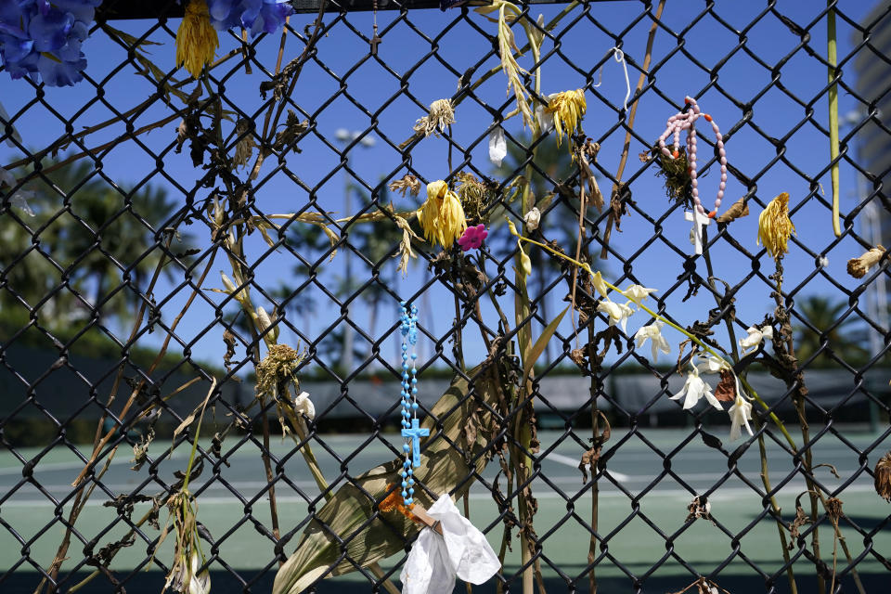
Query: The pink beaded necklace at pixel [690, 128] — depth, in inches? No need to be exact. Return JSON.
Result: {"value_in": 50}
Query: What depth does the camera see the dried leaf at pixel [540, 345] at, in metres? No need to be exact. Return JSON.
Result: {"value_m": 1.19}
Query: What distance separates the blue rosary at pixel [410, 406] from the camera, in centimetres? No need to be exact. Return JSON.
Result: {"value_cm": 119}
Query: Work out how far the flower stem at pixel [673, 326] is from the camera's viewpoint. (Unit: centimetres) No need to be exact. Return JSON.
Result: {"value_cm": 125}
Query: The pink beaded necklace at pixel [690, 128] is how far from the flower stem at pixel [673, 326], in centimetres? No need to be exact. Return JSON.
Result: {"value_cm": 24}
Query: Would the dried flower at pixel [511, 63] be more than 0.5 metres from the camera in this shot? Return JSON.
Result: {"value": true}
